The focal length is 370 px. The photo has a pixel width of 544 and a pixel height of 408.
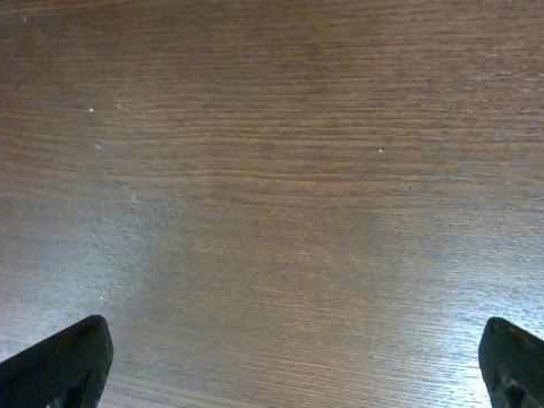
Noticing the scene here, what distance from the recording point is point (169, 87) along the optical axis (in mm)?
202

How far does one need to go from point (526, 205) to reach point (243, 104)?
0.481 feet

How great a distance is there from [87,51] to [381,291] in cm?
21.0

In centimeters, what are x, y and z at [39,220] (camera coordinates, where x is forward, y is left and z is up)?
(25.1, 15.4, -1.1)

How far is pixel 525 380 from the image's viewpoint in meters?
0.074

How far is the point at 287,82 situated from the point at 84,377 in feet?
0.488

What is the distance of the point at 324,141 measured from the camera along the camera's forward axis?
0.185 meters

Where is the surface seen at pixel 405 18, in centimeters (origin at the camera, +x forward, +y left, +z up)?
(16.1, -6.0, 8.3)

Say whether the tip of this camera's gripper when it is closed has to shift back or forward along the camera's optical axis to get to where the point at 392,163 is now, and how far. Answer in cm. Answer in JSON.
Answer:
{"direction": "forward", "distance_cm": 8.3}

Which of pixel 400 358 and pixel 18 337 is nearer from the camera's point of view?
pixel 400 358

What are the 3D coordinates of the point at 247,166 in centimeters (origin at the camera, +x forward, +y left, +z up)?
(20.0, 1.3, 2.0)

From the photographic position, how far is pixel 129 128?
215 millimetres

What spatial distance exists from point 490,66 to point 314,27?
8.1 centimetres

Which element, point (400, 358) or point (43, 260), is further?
point (43, 260)

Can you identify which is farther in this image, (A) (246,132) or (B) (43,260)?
(B) (43,260)

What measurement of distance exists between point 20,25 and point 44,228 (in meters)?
0.124

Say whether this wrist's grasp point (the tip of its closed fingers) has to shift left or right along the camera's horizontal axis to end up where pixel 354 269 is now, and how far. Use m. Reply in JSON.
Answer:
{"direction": "right", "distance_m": 0.040}

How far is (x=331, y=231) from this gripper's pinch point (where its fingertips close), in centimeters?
10.6

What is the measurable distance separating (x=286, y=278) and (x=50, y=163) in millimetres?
164

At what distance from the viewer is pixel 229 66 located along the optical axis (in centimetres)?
19.0

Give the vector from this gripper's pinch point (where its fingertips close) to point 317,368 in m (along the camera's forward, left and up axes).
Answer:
(0.124, -0.023, -0.064)

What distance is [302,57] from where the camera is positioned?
17.8 cm

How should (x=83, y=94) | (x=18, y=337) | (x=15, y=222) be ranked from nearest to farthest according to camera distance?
1. (x=83, y=94)
2. (x=15, y=222)
3. (x=18, y=337)

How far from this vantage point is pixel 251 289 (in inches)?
8.58

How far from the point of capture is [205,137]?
0.203 metres

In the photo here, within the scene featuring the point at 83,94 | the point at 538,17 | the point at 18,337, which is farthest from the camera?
the point at 18,337

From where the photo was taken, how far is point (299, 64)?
179 mm
